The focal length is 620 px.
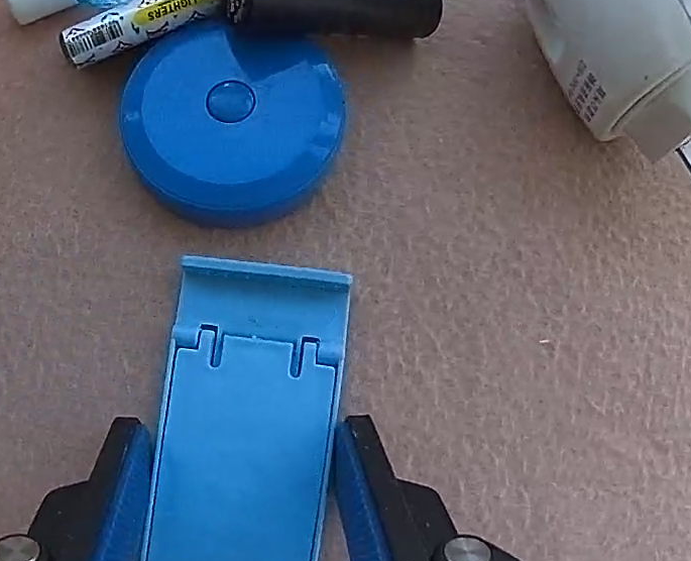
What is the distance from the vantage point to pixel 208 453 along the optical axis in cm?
11.7

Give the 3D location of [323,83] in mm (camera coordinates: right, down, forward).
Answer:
(-4, -43, 131)

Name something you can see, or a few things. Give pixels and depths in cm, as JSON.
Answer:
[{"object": "felt-like table cover", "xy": [589, 380], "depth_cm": 13.6}, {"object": "flat blue plastic phone stand", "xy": [237, 462], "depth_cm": 11.7}]

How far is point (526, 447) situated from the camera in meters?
0.131

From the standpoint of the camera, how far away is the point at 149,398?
124 millimetres

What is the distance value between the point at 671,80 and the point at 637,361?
0.065 m

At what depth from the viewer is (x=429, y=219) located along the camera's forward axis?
0.460 ft

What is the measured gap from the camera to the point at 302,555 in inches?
4.51

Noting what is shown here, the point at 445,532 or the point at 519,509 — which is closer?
the point at 445,532

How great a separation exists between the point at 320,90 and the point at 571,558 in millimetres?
119

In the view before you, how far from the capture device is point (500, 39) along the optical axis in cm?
15.4

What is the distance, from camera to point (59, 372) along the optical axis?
4.84 inches

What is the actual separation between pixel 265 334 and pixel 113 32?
0.244 ft

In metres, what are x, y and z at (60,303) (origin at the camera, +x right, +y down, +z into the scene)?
(-0.062, 0.005, 0.126)

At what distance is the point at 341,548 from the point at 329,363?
4.0 centimetres

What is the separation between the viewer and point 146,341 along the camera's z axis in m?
0.127

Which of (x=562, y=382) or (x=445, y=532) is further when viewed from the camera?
(x=562, y=382)
